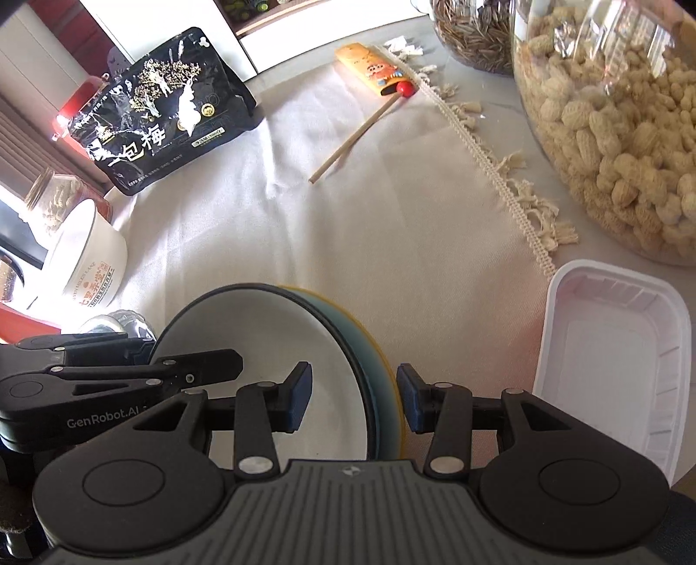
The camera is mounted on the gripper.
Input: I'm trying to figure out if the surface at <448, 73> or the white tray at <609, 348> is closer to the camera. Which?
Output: The white tray at <609, 348>, by the look of it.
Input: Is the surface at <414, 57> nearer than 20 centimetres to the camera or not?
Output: No.
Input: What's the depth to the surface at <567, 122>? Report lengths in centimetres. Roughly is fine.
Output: The surface at <567, 122> sits about 14 centimetres away.
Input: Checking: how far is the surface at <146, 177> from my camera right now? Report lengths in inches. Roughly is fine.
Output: It's about 15 inches away.
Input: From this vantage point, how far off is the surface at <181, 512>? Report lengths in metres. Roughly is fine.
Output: Looks like 0.04 metres.
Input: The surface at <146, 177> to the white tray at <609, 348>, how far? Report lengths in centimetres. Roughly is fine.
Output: It's about 55 centimetres.
